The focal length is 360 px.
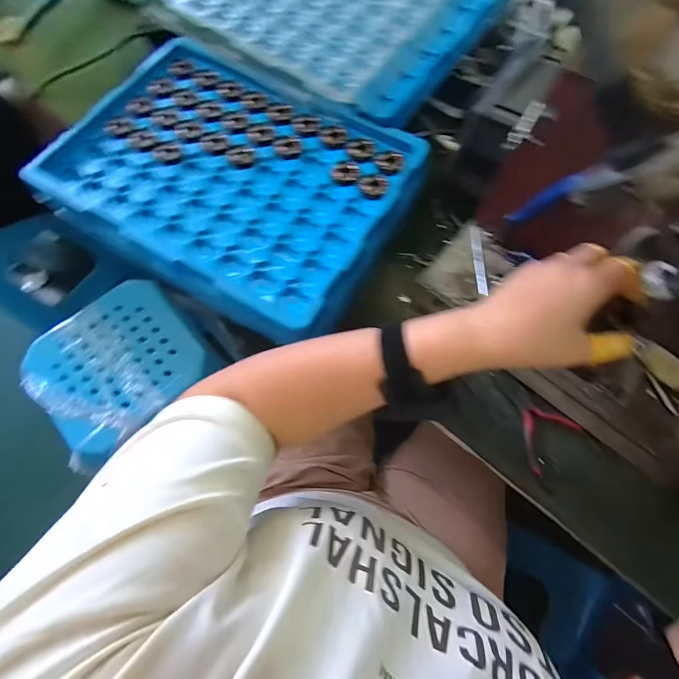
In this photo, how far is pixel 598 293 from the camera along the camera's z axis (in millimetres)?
254

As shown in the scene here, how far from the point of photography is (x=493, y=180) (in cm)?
37.6

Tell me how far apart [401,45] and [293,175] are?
0.193 metres

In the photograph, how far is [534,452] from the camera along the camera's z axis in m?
0.361

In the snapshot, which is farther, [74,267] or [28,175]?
[74,267]

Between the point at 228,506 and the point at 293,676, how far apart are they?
88 mm

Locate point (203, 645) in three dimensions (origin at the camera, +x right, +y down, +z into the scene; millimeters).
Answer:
(-58, 130, 155)

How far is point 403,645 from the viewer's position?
219 mm

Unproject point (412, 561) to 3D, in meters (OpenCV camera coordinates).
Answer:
(0.058, 0.175, 0.288)

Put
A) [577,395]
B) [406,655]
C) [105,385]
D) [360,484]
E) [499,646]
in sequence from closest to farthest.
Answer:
1. [406,655]
2. [499,646]
3. [577,395]
4. [360,484]
5. [105,385]

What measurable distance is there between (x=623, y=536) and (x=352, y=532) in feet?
0.931

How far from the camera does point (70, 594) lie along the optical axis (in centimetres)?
14.9

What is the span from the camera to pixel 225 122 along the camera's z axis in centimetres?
44.2

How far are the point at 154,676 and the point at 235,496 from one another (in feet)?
0.306

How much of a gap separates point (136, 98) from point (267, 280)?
304 mm

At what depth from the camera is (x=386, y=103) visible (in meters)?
0.419

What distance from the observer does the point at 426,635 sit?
9.32 inches

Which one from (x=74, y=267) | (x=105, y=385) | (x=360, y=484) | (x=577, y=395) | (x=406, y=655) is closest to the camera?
(x=406, y=655)

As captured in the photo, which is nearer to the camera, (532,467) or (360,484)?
(532,467)

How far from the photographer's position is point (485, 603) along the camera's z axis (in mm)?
284

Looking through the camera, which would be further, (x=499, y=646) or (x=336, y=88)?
(x=336, y=88)

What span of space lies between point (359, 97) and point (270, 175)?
0.133 m

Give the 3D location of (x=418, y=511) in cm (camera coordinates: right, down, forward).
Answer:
(10.7, 23.3, 49.2)
